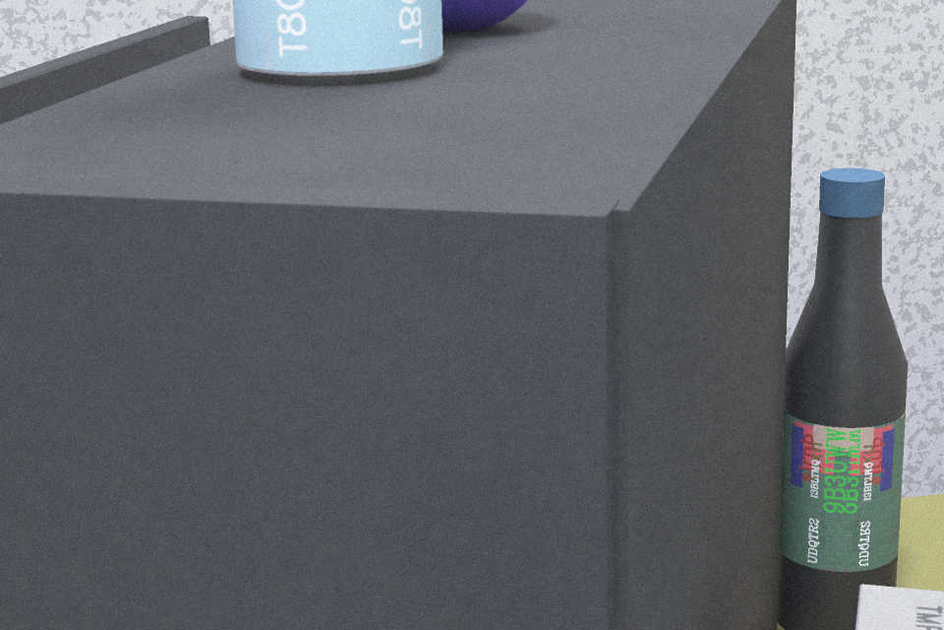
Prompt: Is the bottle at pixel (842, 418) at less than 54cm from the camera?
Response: No

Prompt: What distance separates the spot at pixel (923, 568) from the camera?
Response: Approximately 92.9cm

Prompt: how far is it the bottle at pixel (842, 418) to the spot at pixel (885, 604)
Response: Approximately 25.5cm

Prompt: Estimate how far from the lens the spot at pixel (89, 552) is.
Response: Approximately 41.9cm

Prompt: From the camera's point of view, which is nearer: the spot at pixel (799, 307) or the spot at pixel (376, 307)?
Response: The spot at pixel (376, 307)

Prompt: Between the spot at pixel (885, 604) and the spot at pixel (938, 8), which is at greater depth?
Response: The spot at pixel (938, 8)

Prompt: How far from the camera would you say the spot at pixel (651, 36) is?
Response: Approximately 60.8cm

